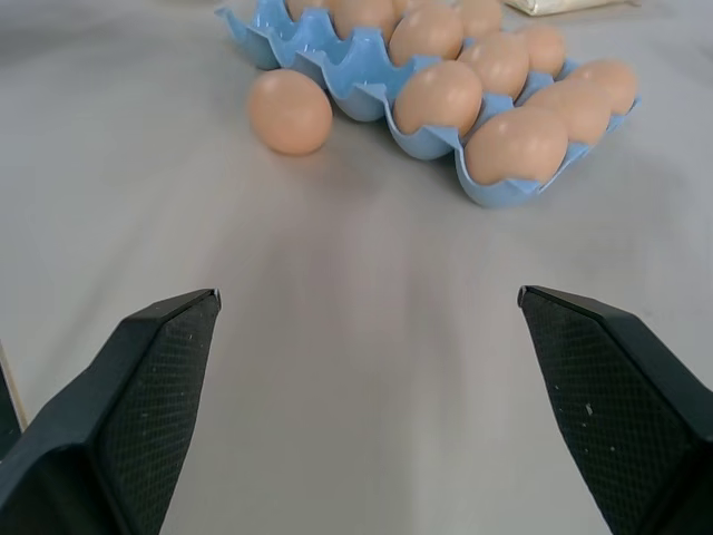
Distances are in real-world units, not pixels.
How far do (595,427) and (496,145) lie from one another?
0.161 meters

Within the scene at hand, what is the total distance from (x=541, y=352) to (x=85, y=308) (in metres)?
0.162

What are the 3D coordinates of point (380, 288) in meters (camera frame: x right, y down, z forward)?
(0.013, 0.009, 0.186)

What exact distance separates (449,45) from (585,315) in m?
0.233

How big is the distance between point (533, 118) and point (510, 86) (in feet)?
0.185

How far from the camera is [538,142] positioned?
0.664 feet

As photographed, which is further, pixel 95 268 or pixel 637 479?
pixel 95 268

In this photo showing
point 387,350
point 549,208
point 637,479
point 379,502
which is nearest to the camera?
point 637,479

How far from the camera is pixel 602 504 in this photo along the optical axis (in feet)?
0.236

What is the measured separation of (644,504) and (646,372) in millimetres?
19

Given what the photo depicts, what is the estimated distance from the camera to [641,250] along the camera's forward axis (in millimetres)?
216

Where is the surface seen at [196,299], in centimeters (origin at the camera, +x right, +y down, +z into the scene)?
(-3.1, 0.7, 9.0)

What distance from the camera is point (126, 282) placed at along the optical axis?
7.00 inches

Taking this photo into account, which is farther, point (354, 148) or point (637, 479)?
point (354, 148)

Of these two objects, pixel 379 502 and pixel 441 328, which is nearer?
pixel 379 502

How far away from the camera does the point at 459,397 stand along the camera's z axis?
15.5 centimetres

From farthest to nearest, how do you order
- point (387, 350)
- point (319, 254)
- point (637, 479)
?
point (319, 254), point (387, 350), point (637, 479)

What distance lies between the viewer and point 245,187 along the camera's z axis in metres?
0.225

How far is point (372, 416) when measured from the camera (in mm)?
148

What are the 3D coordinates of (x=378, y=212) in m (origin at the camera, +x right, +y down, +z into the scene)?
(0.014, -0.027, 0.220)

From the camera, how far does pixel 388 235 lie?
20.8 centimetres

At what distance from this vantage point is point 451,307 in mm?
182

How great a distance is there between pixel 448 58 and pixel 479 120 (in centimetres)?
6.4
